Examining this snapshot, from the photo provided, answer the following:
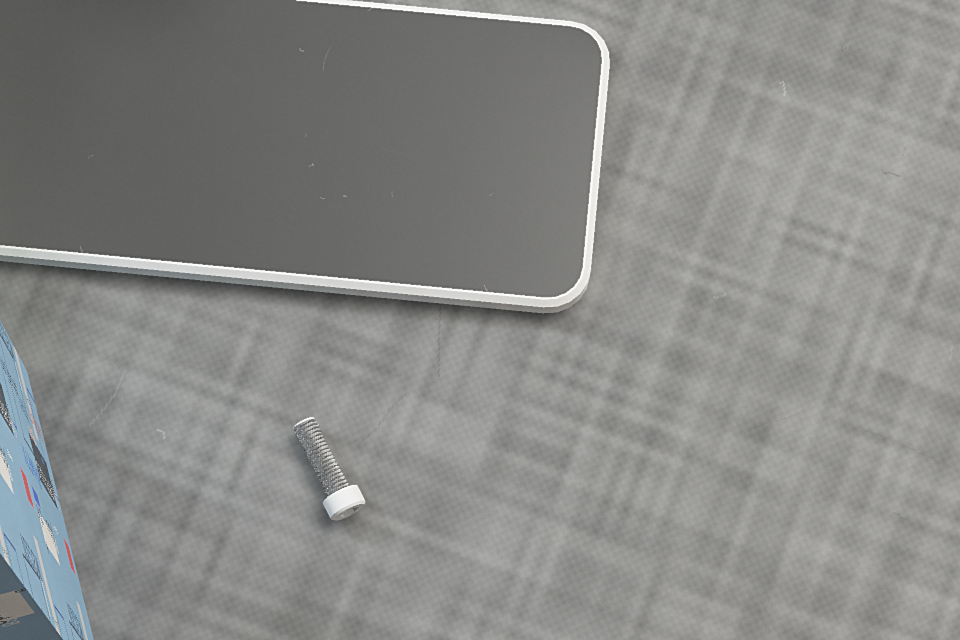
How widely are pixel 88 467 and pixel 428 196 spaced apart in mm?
106

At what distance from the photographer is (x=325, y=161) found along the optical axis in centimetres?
70.5

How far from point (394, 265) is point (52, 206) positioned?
0.085 meters

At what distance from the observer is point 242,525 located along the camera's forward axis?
0.687m

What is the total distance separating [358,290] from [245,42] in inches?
2.77

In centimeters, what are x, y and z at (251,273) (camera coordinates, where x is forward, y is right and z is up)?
(69.7, -5.6, 1.1)

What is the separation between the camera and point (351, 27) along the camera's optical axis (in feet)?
2.347

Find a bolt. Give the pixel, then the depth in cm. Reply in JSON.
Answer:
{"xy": [328, 472], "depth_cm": 68.3}

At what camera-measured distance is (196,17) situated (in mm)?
716

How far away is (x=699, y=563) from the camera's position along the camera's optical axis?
2.246 feet

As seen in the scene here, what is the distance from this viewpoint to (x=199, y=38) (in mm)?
714

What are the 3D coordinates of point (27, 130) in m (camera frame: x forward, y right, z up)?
(0.707, -0.112, 0.047)

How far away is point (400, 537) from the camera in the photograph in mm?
686

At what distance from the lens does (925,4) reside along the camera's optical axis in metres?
0.727

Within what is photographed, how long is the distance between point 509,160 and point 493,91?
0.019 m

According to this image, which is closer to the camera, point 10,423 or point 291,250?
point 10,423
